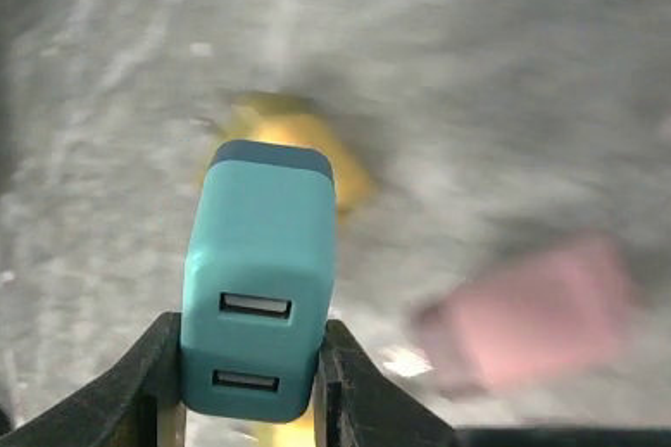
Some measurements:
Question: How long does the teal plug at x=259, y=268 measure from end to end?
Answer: 5.5 cm

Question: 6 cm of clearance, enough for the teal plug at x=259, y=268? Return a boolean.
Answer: True

